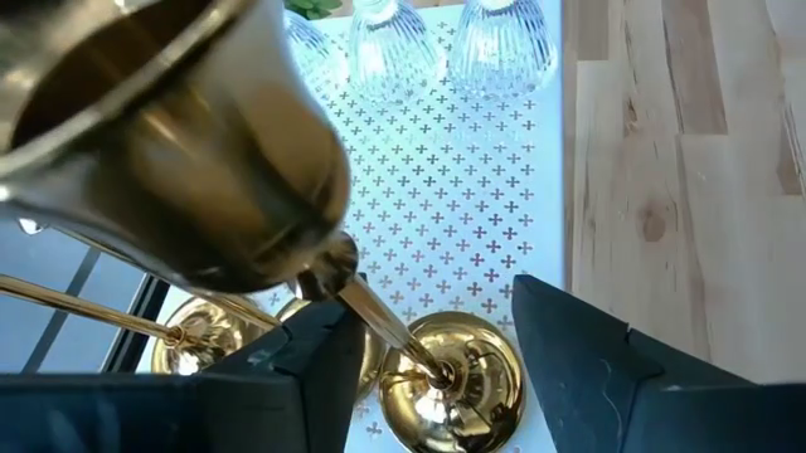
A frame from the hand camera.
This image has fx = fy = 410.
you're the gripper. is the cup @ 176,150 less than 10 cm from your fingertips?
yes
